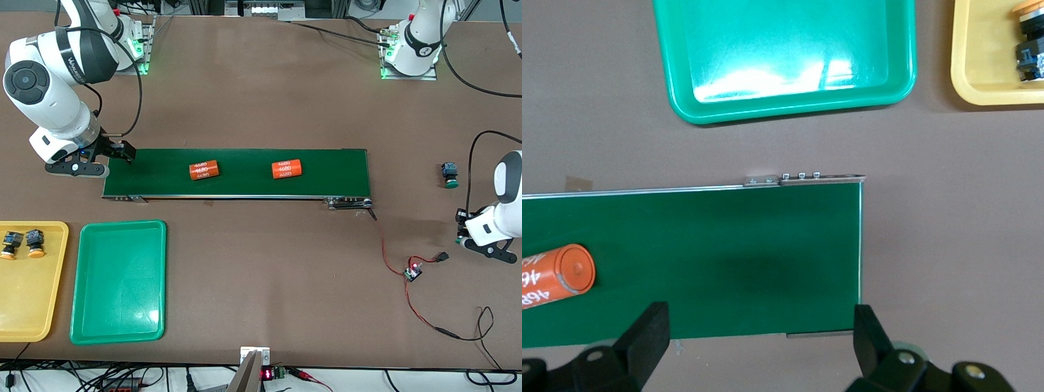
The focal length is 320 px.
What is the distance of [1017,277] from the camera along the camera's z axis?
39.0 cm

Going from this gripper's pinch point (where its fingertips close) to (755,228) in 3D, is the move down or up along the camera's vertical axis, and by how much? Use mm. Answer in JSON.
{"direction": "up", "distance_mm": 30}

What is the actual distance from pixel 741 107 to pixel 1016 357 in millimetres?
470

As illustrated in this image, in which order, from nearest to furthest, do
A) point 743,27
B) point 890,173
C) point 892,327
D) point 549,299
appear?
point 549,299, point 743,27, point 890,173, point 892,327

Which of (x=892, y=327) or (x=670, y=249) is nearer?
(x=670, y=249)

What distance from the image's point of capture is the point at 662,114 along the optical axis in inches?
13.42

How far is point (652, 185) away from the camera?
1.163 ft

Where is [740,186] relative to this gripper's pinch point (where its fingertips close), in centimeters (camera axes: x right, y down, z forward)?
(-3.1, -7.0, 13.3)

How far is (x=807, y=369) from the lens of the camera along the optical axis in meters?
0.41

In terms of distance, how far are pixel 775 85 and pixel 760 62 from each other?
2.8 cm

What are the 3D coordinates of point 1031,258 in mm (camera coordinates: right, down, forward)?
(304, 75, 386)

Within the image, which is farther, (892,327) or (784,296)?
(892,327)

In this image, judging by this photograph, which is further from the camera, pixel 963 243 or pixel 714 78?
pixel 963 243

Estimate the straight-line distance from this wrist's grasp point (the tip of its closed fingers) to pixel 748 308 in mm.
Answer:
156

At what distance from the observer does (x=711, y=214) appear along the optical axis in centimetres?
29.1

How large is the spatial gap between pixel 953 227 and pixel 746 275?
0.25 metres

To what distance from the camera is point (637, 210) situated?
289mm

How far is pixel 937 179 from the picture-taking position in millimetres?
363

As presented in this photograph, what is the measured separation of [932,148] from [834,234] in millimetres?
160

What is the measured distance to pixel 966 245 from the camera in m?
0.38

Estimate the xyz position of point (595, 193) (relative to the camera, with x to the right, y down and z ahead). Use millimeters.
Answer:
(-175, -3, 289)

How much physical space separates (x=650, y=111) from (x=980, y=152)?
1.220 feet

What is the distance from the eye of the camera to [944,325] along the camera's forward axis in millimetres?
400

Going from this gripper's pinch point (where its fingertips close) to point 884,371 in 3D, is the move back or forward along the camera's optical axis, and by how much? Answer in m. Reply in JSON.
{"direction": "back", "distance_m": 0.066}

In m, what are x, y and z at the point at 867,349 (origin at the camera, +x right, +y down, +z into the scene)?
(0.032, 0.060, 0.123)

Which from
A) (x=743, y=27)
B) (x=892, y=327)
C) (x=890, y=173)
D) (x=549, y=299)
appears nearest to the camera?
(x=549, y=299)

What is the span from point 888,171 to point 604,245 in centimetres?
30.5
